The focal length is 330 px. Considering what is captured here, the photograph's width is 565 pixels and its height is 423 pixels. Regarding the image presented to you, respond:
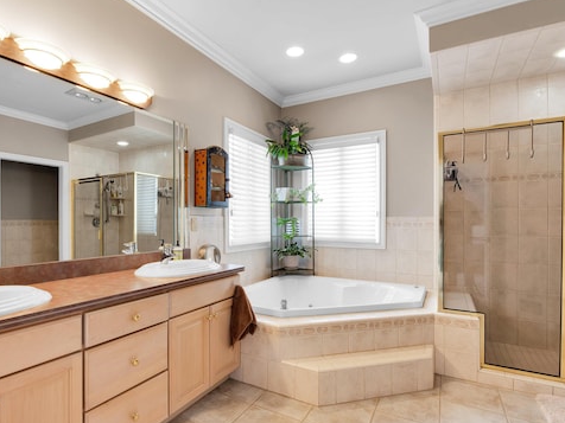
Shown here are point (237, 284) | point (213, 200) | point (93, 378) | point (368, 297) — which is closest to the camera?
point (93, 378)

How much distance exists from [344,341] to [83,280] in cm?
173

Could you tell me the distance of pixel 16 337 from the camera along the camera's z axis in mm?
999

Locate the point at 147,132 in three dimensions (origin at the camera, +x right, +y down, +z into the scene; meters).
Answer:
(-0.94, -0.55, 2.24)

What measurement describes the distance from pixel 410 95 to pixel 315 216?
5.09 ft

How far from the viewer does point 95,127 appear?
1901mm

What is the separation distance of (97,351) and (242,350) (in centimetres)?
122

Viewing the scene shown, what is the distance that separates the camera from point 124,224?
2.04m

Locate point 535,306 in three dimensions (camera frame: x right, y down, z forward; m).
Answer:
(1.86, 0.71, 2.63)

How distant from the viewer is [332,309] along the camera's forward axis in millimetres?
2464

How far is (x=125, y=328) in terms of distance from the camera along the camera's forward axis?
4.60ft

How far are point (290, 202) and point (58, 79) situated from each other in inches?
96.5

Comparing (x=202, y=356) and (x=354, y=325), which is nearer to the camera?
(x=202, y=356)

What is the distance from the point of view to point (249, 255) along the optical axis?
3.34 metres

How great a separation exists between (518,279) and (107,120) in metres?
3.15

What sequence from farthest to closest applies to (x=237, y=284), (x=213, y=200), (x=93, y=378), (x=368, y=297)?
(x=368, y=297) > (x=213, y=200) > (x=237, y=284) > (x=93, y=378)

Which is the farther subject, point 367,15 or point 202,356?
point 367,15

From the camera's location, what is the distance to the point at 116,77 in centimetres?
206

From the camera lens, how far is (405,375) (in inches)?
89.9

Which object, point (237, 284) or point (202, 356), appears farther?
point (237, 284)

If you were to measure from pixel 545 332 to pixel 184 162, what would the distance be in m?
2.96

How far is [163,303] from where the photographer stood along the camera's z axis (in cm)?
162

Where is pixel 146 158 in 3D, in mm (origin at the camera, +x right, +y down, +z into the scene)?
(-947, -367, 2229)
